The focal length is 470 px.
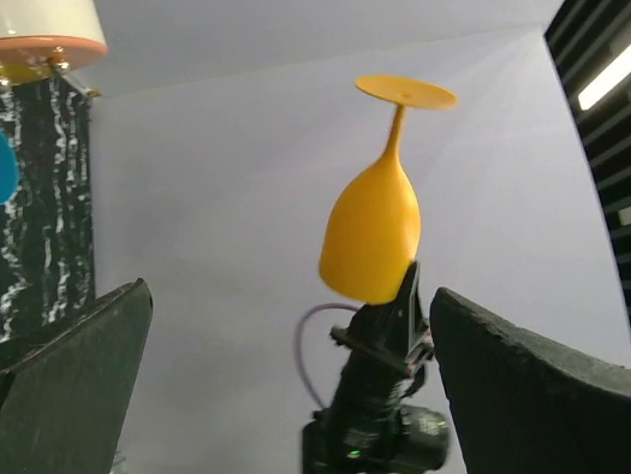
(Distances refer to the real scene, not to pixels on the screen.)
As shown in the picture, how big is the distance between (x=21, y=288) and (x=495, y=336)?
2.464 feet

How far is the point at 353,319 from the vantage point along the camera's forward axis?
0.427 meters

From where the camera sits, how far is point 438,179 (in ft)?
2.941

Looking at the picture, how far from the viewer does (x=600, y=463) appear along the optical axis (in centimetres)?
6.8

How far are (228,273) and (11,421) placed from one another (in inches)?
33.84

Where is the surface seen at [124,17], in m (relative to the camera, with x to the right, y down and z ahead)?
(-0.337, -0.386, 0.799)

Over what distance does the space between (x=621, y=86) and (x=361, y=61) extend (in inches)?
109.16

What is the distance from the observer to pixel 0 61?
44.6cm

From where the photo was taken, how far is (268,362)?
890 mm

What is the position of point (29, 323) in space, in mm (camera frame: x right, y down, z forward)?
(-430, 130, 686)

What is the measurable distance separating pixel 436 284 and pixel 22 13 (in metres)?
0.729

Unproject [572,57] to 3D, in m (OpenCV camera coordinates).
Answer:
(1.877, -1.312, 3.461)

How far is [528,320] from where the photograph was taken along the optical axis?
2.747ft

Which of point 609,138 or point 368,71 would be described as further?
point 609,138

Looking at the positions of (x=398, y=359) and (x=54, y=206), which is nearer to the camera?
(x=398, y=359)

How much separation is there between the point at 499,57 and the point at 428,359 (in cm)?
71.9

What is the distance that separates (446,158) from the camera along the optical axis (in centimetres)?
90.2

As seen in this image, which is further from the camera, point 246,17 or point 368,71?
point 368,71

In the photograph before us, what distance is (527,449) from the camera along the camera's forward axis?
88 millimetres

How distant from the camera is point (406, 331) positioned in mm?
403

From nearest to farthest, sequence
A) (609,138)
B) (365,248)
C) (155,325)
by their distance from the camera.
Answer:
(365,248) < (155,325) < (609,138)

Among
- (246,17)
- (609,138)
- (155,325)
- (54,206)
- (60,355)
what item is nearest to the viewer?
(60,355)

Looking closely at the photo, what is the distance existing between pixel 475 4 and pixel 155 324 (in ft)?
2.856
